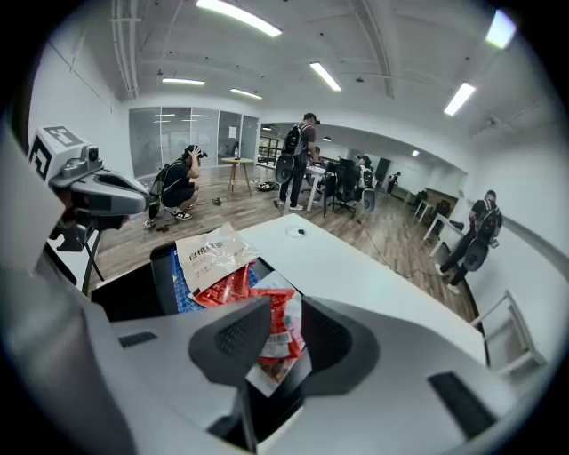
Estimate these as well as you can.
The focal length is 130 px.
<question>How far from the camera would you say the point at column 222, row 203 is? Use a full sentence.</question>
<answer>From the look of it, the point at column 222, row 203 is 217 cm from the camera.</answer>
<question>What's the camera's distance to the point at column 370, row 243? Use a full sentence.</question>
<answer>The camera sees the point at column 370, row 243 at a depth of 187 cm.</answer>
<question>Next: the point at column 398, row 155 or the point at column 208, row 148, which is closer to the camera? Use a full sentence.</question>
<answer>Comparing the point at column 398, row 155 and the point at column 208, row 148, the smaller distance from the camera belongs to the point at column 398, row 155.</answer>
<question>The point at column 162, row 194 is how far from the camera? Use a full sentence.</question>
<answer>The range from the camera to the point at column 162, row 194 is 128 cm.</answer>
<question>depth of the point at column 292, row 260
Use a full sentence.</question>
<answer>The range from the camera to the point at column 292, row 260 is 30 cm.</answer>
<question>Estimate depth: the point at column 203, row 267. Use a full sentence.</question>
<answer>The image puts the point at column 203, row 267 at a depth of 13 cm.</answer>
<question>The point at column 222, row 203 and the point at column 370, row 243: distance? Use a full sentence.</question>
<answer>Between the point at column 222, row 203 and the point at column 370, row 243, the distance is 249 cm.</answer>
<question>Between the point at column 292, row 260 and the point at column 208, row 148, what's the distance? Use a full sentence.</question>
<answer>The distance separating the point at column 292, row 260 and the point at column 208, row 148 is roughly 579 cm.</answer>
